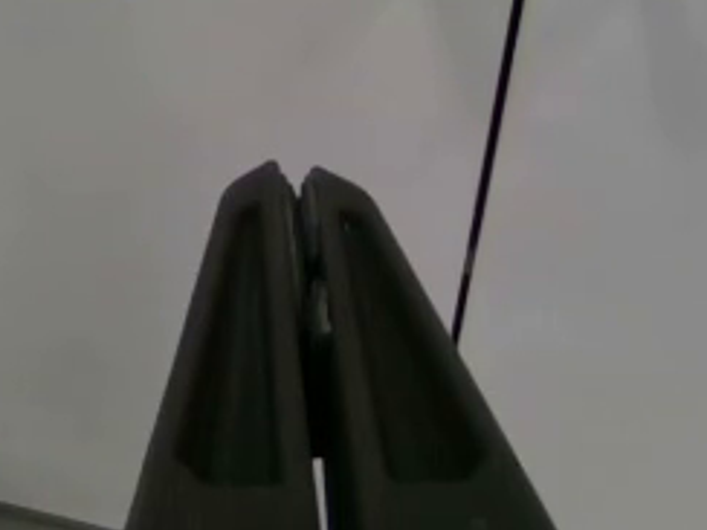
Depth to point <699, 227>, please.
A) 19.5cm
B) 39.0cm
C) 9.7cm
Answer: B)
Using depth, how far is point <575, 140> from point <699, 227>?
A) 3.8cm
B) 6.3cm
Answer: B)
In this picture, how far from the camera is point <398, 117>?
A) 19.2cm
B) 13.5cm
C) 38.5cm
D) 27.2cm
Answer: C)
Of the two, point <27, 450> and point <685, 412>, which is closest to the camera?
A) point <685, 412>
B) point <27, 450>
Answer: A)
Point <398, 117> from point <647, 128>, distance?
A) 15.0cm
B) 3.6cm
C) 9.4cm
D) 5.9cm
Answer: C)
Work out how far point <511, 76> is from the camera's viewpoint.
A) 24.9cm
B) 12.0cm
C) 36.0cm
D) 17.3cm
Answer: C)
